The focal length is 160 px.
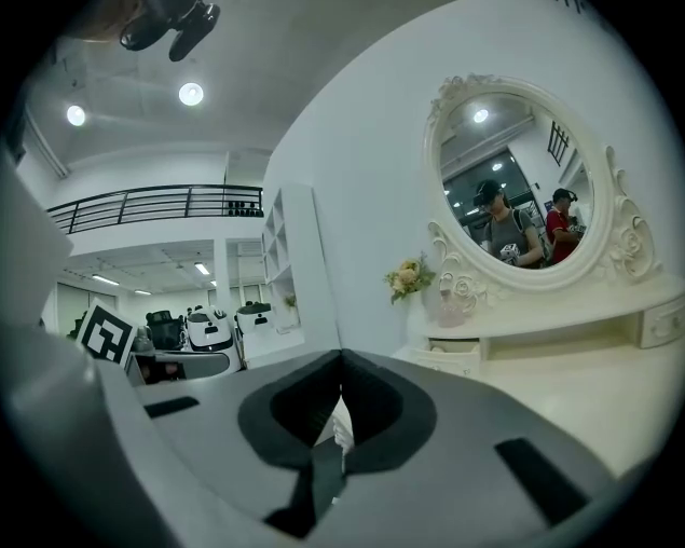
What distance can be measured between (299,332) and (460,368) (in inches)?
45.26

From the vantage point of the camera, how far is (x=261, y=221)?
275.0cm

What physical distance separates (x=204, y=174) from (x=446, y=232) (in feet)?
14.825

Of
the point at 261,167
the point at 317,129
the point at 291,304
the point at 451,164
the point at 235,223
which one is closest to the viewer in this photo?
the point at 451,164

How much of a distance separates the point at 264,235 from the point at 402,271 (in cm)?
156.1

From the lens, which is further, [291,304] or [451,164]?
[291,304]

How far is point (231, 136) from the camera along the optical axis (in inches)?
96.43

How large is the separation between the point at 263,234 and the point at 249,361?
4.370 feet

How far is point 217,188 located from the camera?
98.94 inches

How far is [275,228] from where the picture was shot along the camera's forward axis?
126.9cm

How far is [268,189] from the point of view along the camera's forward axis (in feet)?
8.045

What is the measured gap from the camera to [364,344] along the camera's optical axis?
2.847ft

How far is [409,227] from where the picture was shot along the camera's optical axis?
1.936 feet

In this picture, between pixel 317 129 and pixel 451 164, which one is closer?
pixel 451 164

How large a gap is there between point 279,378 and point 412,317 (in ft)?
1.777

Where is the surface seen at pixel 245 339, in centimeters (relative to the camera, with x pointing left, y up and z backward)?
(85.0, -57.5, -125.3)

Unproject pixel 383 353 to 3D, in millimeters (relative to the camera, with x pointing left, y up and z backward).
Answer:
(-203, -395, -752)

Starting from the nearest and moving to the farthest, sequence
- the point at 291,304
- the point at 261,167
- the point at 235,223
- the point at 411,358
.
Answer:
the point at 411,358, the point at 291,304, the point at 235,223, the point at 261,167

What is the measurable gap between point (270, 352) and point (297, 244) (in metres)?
0.678

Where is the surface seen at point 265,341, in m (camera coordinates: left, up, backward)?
(0.567, -0.502, -1.096)

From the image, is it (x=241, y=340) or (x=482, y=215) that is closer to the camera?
(x=482, y=215)

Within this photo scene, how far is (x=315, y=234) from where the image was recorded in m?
1.133

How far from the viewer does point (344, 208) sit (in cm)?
89.9
